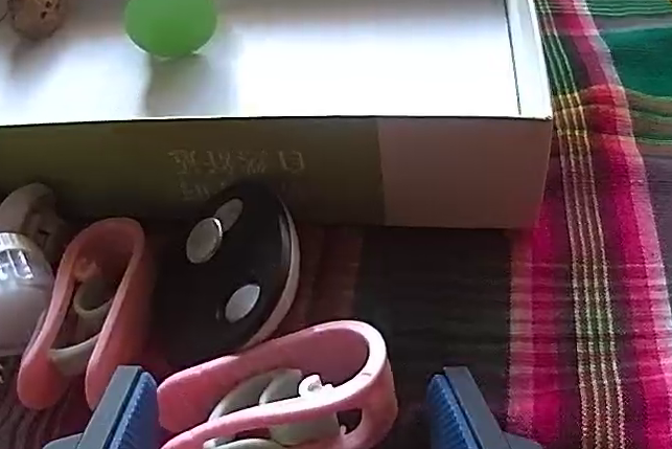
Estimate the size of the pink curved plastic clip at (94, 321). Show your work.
Physical span ≈ 4.0 cm
Edges: (72, 379), (135, 220)
Span in the image = sqrt((135 - 72)^2 + (379 - 220)^2) = 171 px
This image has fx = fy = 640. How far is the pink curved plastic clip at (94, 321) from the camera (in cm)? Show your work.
Distance = focal length * physical span / span in the image = 640 * 4.0 / 171 = 15.0 cm
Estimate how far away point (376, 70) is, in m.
0.20
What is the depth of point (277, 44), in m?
0.22
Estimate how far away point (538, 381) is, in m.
0.12
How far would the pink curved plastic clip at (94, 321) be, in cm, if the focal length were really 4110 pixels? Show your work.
Distance = focal length * physical span / span in the image = 4110 * 4.0 / 171 = 96.1 cm
